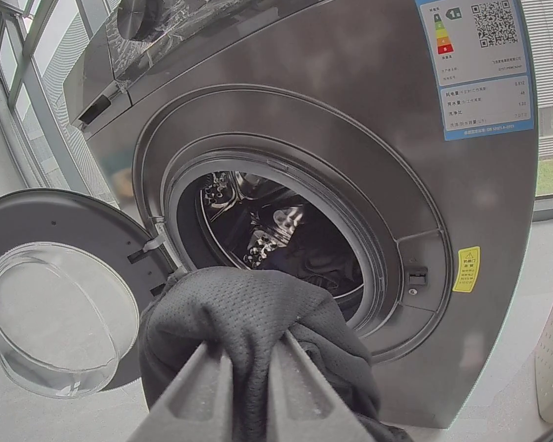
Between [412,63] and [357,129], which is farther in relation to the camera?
[357,129]

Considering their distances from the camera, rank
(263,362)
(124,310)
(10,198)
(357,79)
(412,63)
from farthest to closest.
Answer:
1. (124,310)
2. (10,198)
3. (357,79)
4. (412,63)
5. (263,362)

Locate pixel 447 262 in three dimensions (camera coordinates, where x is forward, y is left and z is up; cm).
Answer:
(21.2, -15.5, -4.0)

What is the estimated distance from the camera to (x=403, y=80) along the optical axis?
146mm

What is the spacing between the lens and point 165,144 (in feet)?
0.942

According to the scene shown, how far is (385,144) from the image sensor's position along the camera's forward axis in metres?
0.179

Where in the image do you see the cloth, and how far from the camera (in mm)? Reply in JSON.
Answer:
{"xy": [242, 317], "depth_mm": 72}

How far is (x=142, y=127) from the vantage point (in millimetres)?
280

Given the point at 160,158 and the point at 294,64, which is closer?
the point at 294,64

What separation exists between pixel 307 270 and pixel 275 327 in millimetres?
409

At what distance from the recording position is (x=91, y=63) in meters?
0.251

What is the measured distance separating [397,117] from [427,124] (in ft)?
0.070

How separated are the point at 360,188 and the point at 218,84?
157 mm

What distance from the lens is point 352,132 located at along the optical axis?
7.34 inches

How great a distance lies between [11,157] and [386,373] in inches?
168.06

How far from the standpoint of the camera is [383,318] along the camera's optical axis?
0.294 meters

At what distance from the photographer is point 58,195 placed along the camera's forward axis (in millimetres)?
315

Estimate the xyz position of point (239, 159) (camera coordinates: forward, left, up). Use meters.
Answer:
(0.247, 0.036, 0.061)
